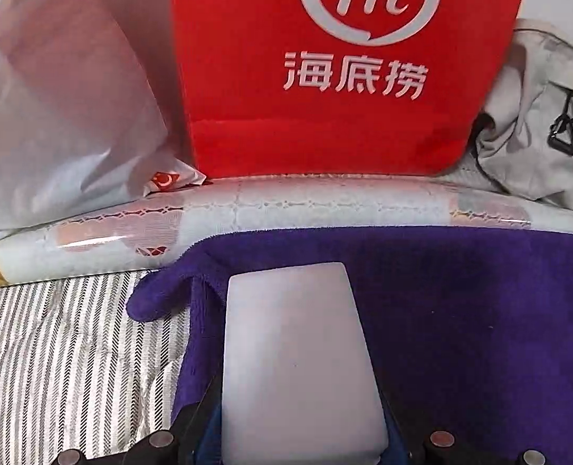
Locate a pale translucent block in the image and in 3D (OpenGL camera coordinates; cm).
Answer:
(301, 365), at (0.5, -4.2, -9.7)

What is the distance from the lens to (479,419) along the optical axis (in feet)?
0.439

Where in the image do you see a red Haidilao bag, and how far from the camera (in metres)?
[348, 50], 0.180 metres

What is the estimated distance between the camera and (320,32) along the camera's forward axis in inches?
6.71

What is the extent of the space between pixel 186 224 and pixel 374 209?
107mm

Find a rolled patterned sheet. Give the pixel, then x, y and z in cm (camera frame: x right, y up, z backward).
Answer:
(252, 213), at (-1.8, 1.0, -17.6)

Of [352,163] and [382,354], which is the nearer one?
[382,354]

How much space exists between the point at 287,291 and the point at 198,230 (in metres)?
0.071

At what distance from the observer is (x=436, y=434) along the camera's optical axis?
0.066 metres

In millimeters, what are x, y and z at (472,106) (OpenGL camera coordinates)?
(143, 108, -214)

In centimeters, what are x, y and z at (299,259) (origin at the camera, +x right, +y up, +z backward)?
(0.7, -1.4, -16.6)

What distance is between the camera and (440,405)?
14.1cm

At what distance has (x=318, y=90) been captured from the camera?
0.663ft

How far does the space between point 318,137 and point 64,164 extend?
17.1cm

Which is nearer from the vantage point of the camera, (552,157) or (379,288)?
(379,288)

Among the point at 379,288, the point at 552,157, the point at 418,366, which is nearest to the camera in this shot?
the point at 418,366

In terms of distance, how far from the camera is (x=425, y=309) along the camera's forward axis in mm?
177

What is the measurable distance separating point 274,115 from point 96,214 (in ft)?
0.435

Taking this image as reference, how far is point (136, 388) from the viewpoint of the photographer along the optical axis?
0.479ft

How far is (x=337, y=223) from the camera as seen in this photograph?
0.177 metres

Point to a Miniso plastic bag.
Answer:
(15, 113)
